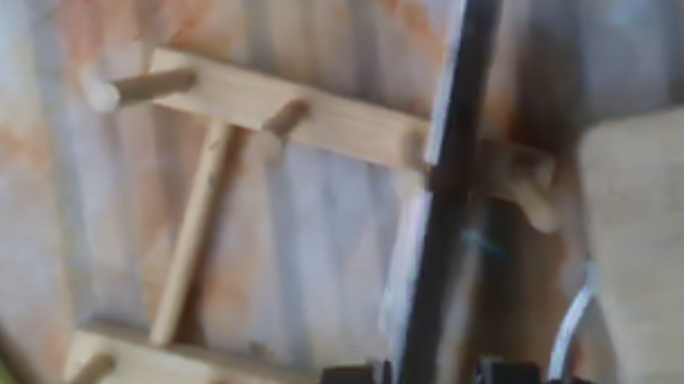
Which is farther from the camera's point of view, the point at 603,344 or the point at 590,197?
the point at 603,344

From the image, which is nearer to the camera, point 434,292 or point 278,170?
point 434,292

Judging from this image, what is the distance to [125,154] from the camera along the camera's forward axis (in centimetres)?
40.2

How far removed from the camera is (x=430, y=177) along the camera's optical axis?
29.4cm

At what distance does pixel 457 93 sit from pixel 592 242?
10.7 cm

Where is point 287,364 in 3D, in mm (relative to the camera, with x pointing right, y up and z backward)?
(-21, -67, -414)

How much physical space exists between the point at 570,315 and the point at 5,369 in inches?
8.60

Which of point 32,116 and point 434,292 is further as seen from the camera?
point 32,116

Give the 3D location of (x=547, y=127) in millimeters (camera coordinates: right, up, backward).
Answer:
(80, 25, -390)

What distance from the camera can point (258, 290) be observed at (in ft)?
1.34

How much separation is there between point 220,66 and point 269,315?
0.10 meters

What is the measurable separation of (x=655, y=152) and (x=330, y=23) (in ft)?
0.43

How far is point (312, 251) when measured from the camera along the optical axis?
0.41 meters

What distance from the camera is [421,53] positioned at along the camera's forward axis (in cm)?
38.7

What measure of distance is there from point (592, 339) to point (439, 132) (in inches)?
5.89

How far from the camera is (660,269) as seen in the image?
0.38m

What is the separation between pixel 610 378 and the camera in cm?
40.5

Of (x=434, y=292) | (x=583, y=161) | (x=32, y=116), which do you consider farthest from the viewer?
(x=32, y=116)

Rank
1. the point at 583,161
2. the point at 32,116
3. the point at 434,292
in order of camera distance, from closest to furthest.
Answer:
the point at 434,292 < the point at 583,161 < the point at 32,116

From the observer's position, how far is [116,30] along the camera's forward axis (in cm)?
39.3

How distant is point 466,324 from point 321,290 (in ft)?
0.19

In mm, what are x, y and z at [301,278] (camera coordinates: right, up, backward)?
(-16, -34, -407)

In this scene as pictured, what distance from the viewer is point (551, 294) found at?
0.40m
